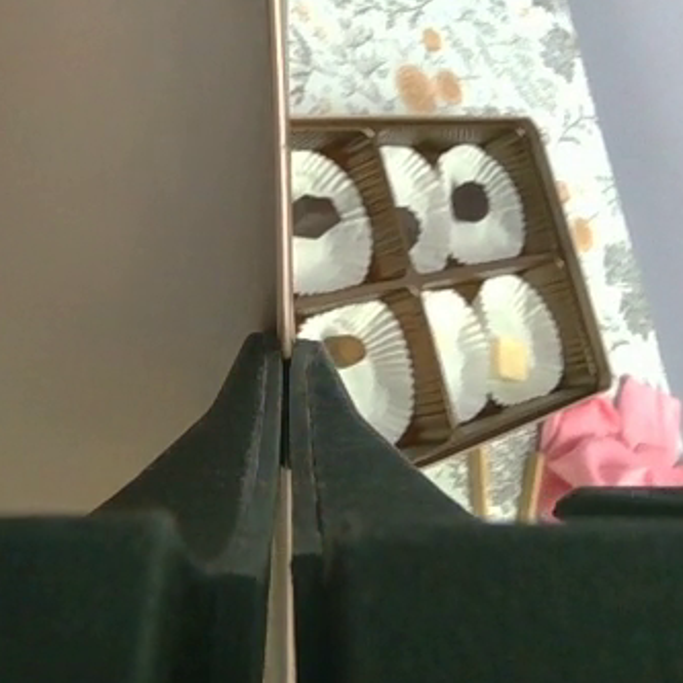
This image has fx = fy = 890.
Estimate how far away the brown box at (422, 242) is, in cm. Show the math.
Real span ≈ 21.2 cm
Endpoints: (385, 117), (483, 441)
Span in pixels = √((483 − 385)² + (441 − 117)²) = 338 px
Distance from the camera = focal length × real span / span in pixels = 890 × 21.2 / 338 = 55.8 cm
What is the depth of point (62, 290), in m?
0.176
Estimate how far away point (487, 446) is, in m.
0.592
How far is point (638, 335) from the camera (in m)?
0.752
